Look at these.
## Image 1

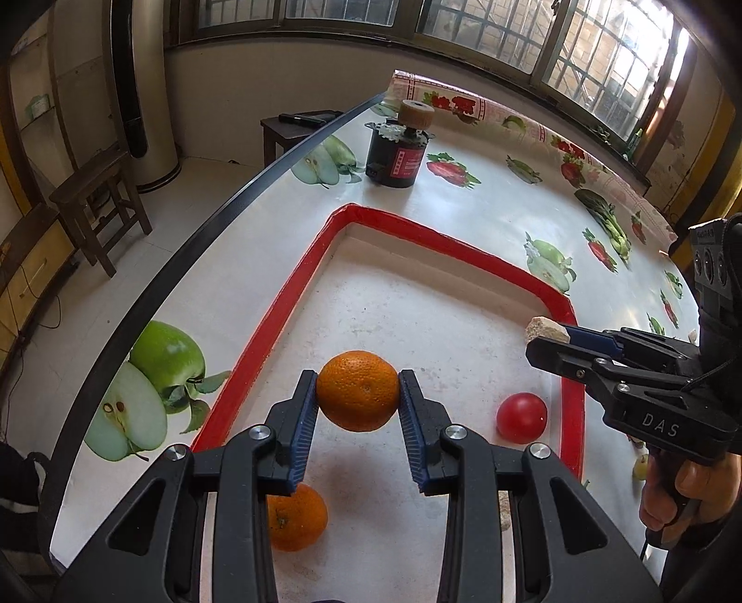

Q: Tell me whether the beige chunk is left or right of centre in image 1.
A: Right
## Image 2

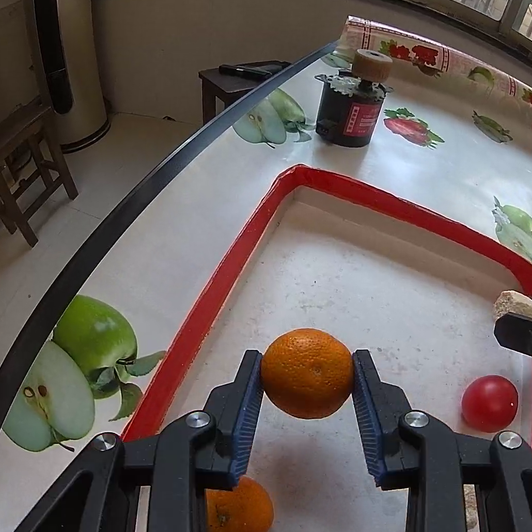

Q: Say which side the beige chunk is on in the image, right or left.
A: Right
